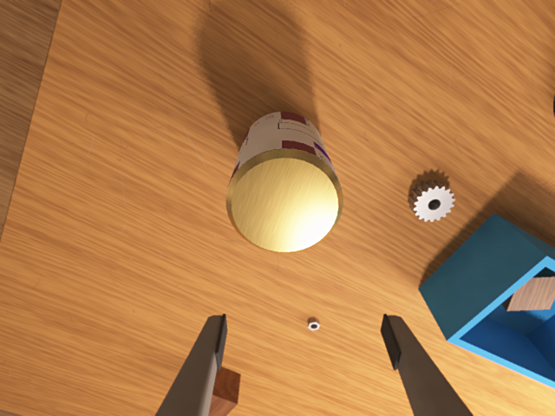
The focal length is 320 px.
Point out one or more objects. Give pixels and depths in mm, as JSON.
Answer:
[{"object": "block", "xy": [225, 393], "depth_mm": 415}, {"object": "nut", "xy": [313, 324], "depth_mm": 403}, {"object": "gear", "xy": [427, 194], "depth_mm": 299}, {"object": "can", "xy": [284, 185], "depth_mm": 192}, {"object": "bin", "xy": [486, 287], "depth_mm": 299}]

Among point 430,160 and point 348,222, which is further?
point 348,222

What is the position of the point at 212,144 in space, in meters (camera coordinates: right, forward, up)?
(-0.059, 0.293, 0.058)

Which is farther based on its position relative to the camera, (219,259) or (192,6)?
(219,259)

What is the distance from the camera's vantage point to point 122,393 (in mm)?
471

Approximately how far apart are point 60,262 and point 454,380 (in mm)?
535

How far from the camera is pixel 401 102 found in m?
0.276

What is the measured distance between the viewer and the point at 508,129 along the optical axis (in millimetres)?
287

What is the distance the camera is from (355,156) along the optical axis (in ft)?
0.980

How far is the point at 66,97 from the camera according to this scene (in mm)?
274

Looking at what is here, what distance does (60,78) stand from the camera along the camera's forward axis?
0.267 m

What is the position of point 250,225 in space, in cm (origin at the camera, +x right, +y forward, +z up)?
(-1.7, 20.6, -1.1)

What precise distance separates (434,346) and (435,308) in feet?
0.388

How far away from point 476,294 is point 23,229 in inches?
18.04

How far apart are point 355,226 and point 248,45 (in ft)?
0.648

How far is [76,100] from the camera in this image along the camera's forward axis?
0.275m

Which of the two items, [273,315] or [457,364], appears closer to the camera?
[273,315]

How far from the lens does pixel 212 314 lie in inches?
15.55
